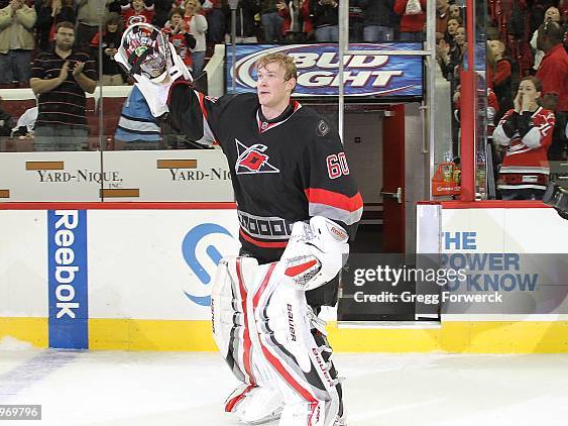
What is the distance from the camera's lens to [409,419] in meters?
7.65

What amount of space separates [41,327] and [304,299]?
3.72m

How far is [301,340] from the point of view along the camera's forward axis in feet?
22.0

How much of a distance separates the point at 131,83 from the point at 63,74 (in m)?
0.84

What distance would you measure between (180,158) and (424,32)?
2.08m

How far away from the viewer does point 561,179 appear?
10.1 metres

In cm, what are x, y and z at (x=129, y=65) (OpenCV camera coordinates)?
(-57, -54, 736)

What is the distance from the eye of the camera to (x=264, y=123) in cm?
702

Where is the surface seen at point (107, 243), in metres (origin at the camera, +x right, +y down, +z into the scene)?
(-0.91, 0.16, 10.25)

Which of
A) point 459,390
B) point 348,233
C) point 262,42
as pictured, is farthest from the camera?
point 262,42

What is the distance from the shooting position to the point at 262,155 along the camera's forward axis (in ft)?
22.8

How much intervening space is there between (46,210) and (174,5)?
132 inches

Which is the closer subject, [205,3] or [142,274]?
[142,274]

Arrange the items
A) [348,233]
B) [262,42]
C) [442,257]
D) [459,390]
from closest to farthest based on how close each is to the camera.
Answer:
[348,233], [459,390], [442,257], [262,42]

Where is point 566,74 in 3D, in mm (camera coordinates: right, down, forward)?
(1568, -770, 11092)

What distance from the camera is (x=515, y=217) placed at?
10077mm

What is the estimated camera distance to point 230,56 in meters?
11.0

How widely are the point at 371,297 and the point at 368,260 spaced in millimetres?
195

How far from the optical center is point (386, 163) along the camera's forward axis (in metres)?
15.9

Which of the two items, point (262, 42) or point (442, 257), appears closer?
point (442, 257)

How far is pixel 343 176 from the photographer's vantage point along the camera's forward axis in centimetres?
668

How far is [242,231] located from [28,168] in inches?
141

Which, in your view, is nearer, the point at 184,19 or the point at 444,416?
the point at 444,416
